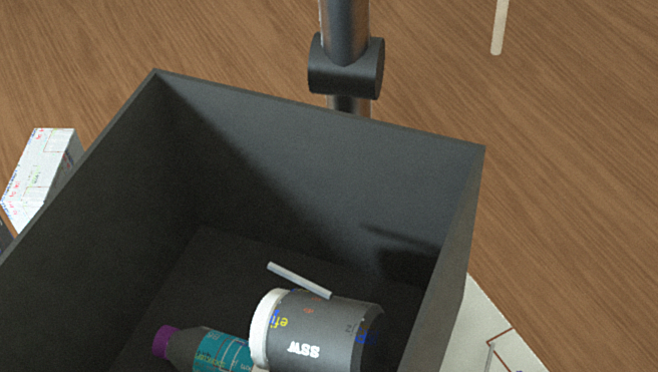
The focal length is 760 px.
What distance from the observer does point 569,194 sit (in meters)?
1.690

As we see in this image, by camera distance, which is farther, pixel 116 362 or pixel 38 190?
pixel 116 362

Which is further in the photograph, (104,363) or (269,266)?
(104,363)

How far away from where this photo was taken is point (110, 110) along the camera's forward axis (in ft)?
6.393

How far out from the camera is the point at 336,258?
30.86 inches

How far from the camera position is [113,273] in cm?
69.0

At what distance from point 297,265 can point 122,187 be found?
21.0 centimetres

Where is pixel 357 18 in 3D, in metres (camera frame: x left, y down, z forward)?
(-0.024, -0.143, 0.651)

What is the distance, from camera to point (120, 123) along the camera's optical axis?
25.26 inches

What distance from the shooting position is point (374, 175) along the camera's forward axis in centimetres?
66.5

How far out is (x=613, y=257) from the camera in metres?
1.572

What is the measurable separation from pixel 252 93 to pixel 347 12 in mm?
106

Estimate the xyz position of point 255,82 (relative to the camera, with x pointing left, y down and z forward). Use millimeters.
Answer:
(192, -270, 1992)

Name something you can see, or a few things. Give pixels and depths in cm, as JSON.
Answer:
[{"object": "bottle", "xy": [216, 361], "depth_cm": 67.4}, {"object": "jar", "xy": [320, 340], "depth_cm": 59.5}]

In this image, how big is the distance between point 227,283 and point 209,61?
1364 millimetres

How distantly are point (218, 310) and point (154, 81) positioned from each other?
23.7 cm

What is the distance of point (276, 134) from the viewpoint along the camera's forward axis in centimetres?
67.4
